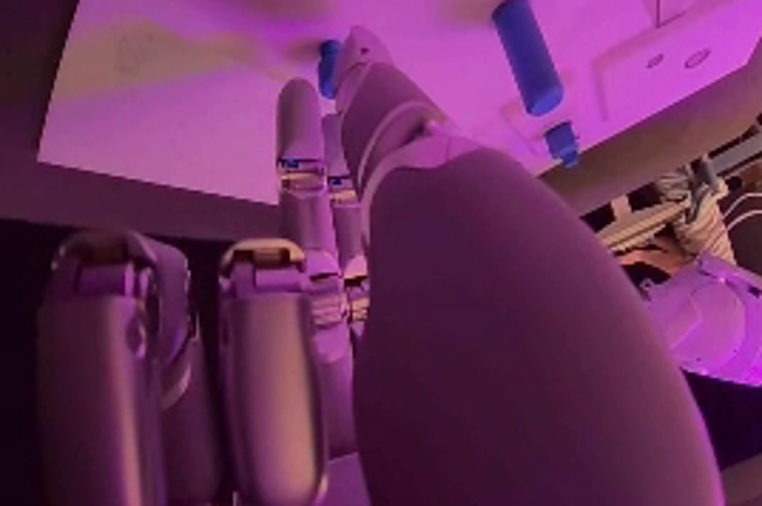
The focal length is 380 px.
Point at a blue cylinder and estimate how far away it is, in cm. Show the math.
Pixel: (516, 21)
Endpoints: (509, 2), (548, 108)
Size in the image = sqrt((548 - 509)^2 + (108 - 2)^2) = 113 px
Real size ≈ 4.0 cm
Depth = focal length * real size / size in the image = 380 * 4.0 / 113 = 13.5 cm
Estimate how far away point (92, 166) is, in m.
0.154
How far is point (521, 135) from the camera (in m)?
0.281
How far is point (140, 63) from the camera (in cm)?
12.0
